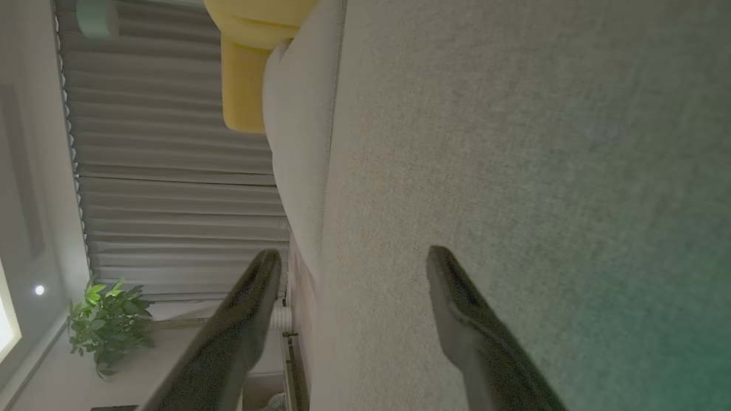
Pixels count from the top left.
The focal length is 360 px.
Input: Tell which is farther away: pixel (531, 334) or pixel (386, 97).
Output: pixel (386, 97)
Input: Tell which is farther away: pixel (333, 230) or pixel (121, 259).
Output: pixel (121, 259)
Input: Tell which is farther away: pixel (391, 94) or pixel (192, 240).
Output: pixel (192, 240)
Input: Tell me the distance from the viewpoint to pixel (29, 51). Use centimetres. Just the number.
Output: 280.7
